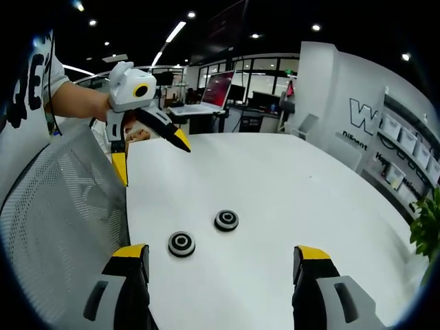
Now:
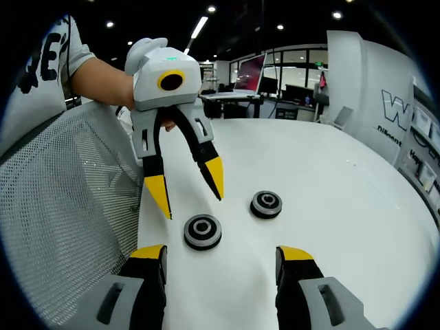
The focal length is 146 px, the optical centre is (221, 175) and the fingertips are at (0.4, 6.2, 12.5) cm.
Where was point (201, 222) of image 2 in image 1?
[180, 237]
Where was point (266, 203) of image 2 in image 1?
[226, 220]
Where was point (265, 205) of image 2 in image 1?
[225, 221]
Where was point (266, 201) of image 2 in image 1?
[226, 218]
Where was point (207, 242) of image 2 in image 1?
[185, 251]
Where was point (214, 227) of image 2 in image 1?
[190, 240]
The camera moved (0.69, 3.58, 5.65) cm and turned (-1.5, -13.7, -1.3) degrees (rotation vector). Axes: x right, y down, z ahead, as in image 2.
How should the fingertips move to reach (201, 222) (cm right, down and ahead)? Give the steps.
Same point in image 1: (180, 237)
Lens distortion: too large to triangulate
Depth ≈ 15.6 cm
Right of the camera ≈ -2.3 cm
Down from the camera ≈ 5.3 cm
From the fingertips = (right, down, depth) − fingertips = (-2.3, 5.3, 15.6) − (0.4, 6.2, 12.5) = (-2.7, -0.9, 3.1) cm
Between the fingers? no
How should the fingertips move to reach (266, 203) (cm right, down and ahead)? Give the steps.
Same point in image 1: (226, 220)
Lens distortion: small
Without the rotation = (226, 220) rotated by (1.5, 13.7, 1.3) degrees = (261, 218)
Shift in y = 218 − 203 = 15 px
Pixels from centre = 218 − 175 = 43 px
Depth = (focal length × move down − pixels from centre × move ahead) / shift = (146 × 3.58 − 43 × 5.65) / 15 = (522.68 − 242.95) / 15 = 279.73 / 15 = 18.6 cm
Right of the camera ≈ 6.1 cm
Down from the camera ≈ 3.8 cm
From the fingertips = (right, down, depth) − fingertips = (6.1, 3.8, 18.6) − (0.4, 6.2, 12.5) = (5.7, -2.4, 6.1) cm
Between the fingers? no
